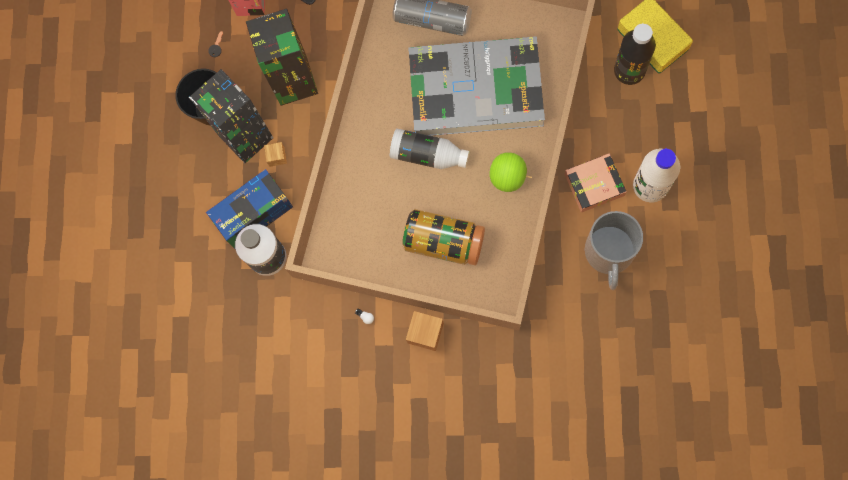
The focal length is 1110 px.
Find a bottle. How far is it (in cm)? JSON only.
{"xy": [656, 175], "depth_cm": 178.5}
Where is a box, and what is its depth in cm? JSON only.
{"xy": [249, 207], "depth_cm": 187.0}
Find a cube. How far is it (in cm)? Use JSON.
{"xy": [275, 154], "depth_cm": 193.1}
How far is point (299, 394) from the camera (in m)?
1.869
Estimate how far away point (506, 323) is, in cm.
182.7
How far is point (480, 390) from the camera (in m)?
1.855
